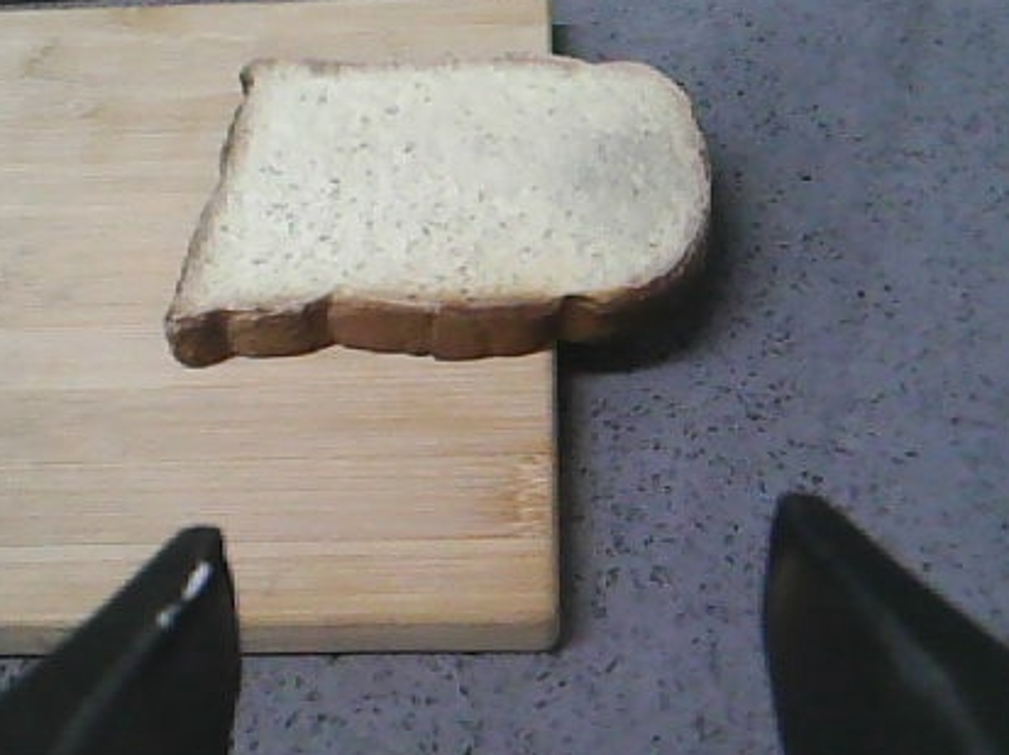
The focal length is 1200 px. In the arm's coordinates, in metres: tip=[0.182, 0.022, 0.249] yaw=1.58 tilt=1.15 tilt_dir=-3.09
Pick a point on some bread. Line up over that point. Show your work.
Bread: pixel (462, 208)
Spot straight below the gripper: below the image
Error right in the image ~ -0.020 m
Error up in the image ~ 0.179 m
Image right, in the arm's axes = (cos(yaw), sin(yaw)) = (cos(1.58), sin(1.58)) = (-0.009, 1.000)
Image up, in the arm's axes = (-sin(yaw), cos(yaw)) = (-1.000, -0.009)
Move = error right * image right + error up * image up = -0.020 * (-0.009, 1.000) + 0.179 * (-1.000, -0.009) = (-0.179, -0.022) m
Target = tip + move = (0.182, 0.022) + (-0.179, -0.022) = (0.003, 0.000) m
Length of the move = sqrt((-0.179)**2 + (-0.022)**2) = 0.180 m
Lined up already (within 0.02 m)? 0.180 >= 0.02, so no
